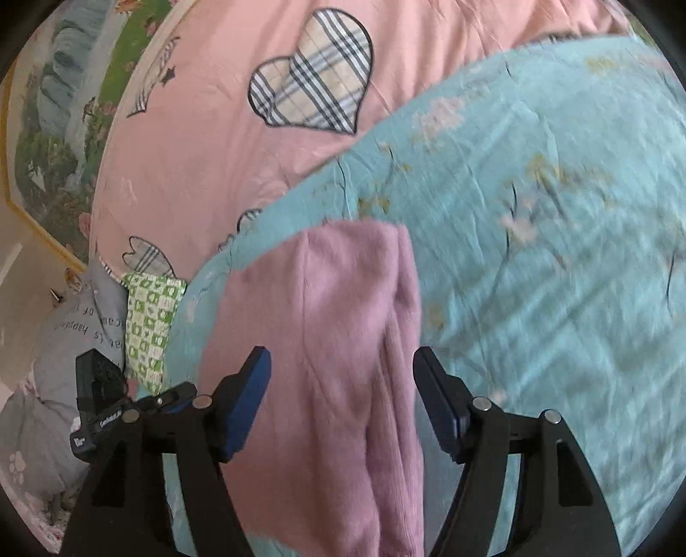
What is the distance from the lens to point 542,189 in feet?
0.416

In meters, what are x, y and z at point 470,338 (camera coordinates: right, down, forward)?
(0.075, 0.033, 0.136)

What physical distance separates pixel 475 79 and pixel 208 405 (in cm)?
35.7

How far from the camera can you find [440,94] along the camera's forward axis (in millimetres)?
231

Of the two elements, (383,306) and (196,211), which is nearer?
(383,306)

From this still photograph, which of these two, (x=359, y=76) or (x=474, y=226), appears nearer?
(x=474, y=226)

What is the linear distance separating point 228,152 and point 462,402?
0.407 m

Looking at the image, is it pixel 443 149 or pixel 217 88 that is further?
pixel 217 88

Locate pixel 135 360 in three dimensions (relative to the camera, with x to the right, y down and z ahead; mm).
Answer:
(-562, 216, 536)

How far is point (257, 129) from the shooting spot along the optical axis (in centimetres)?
31.4

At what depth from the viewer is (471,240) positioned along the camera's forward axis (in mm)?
159

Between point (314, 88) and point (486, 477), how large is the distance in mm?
385

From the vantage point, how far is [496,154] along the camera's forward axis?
160 millimetres

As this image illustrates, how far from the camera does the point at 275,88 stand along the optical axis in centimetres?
27.1

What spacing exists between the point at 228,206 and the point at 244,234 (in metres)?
0.059

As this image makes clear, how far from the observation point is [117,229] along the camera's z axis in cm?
44.0

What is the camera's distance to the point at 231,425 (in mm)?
69
